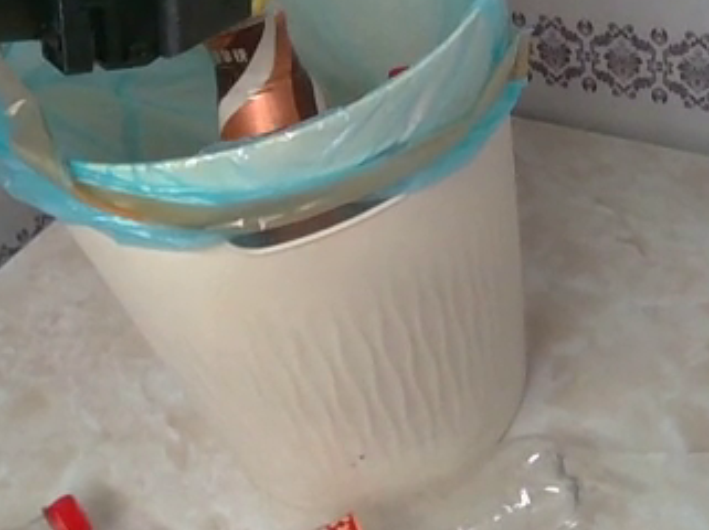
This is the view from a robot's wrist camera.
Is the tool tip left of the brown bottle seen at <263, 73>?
no
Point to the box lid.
no box lid in view
